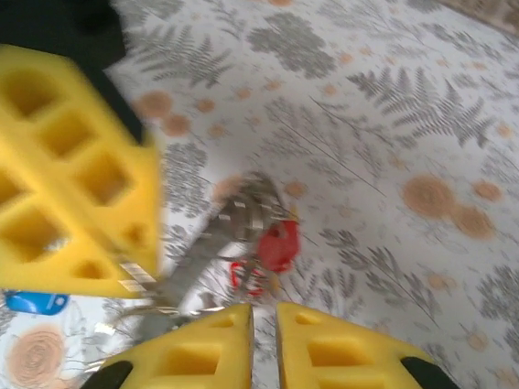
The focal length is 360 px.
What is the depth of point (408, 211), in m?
0.314
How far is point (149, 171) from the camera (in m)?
0.088
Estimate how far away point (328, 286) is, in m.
0.281
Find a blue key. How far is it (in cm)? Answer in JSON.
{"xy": [45, 304], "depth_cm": 27.3}
